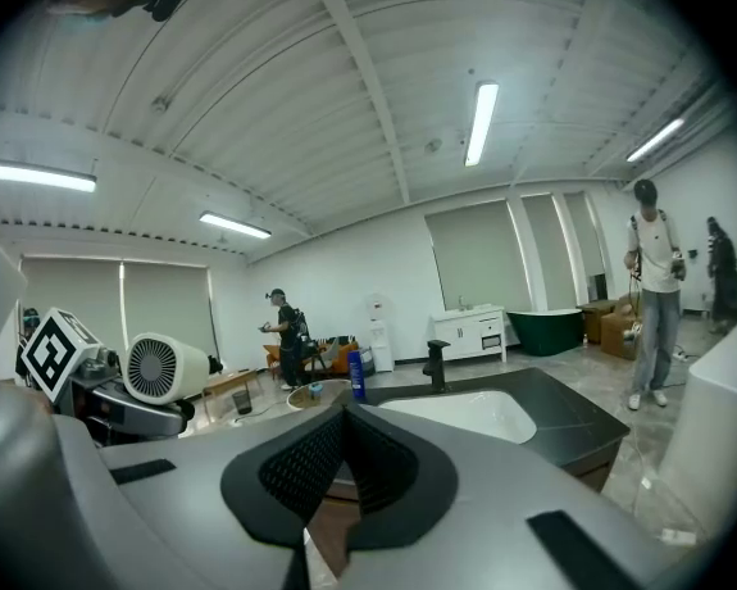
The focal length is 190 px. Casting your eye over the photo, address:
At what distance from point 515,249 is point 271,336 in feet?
16.638

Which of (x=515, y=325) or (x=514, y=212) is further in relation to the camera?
(x=514, y=212)

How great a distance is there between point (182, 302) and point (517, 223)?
594.3 cm

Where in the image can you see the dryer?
[163,367]

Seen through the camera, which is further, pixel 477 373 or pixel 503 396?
pixel 477 373

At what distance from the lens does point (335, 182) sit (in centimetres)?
241.8

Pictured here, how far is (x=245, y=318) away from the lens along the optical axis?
12.306 feet

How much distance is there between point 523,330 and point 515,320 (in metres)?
0.178

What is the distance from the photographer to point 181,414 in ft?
0.369

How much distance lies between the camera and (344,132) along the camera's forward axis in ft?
5.329

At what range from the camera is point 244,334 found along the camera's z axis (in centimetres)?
365.9

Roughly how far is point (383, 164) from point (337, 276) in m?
1.980

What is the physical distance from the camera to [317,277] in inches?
141.73

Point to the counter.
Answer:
(571, 423)

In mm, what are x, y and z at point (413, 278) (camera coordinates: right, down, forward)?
(741, -267, 3186)

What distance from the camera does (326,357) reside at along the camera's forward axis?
2293 mm

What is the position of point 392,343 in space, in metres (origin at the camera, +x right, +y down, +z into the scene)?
(0.420, 0.814, 3.226)

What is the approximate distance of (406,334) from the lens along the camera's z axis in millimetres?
3176

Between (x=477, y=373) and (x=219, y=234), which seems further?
(x=219, y=234)
